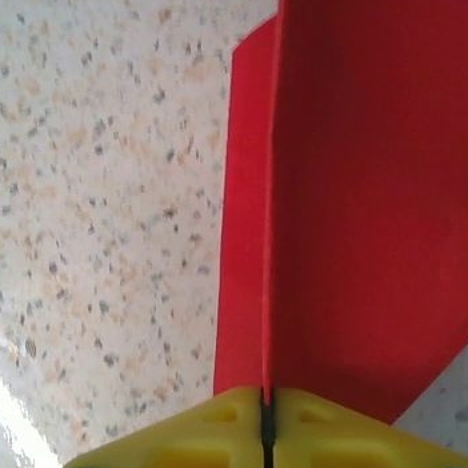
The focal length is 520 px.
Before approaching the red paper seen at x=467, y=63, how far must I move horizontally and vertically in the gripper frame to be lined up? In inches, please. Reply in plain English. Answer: To center the red paper seen at x=467, y=63 on the tool axis, the gripper moves 2.0 in right and 2.0 in up.
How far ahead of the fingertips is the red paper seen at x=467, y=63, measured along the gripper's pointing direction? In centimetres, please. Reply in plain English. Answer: Moving straight along its axis, the tool tip reaches the level of the red paper seen at x=467, y=63 after 6.8 cm.
